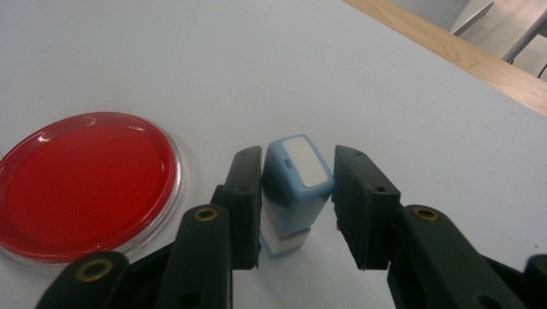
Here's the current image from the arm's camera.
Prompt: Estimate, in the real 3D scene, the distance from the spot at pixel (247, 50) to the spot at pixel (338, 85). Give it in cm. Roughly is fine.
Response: 8

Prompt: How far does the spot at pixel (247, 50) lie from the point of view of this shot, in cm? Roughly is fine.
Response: 22

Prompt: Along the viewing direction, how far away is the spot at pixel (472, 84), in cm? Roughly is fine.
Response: 23

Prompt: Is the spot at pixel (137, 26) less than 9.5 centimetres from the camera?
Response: no

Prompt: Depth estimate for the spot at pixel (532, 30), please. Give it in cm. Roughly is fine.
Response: 114

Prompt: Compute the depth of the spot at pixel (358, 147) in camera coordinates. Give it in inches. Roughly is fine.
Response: 7

